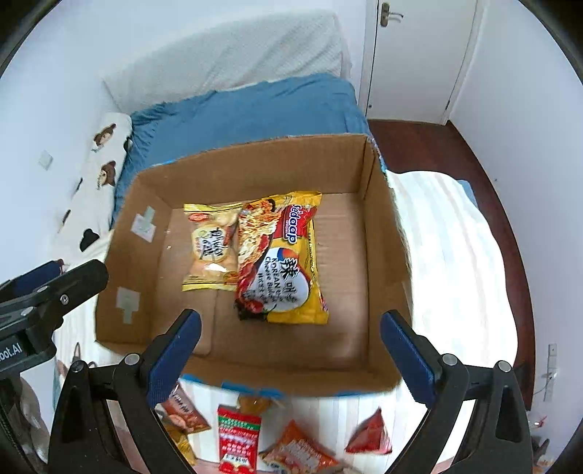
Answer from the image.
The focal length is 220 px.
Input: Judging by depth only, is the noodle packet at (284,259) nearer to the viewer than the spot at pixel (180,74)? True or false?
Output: True.
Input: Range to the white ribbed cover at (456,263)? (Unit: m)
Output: About 0.224 meters.
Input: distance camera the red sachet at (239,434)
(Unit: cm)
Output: About 20.4 centimeters.
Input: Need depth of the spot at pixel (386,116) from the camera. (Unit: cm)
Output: About 140.8 centimeters.
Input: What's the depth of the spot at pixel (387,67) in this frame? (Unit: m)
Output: About 1.008 meters.
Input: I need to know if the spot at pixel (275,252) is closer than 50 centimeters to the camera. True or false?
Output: True.
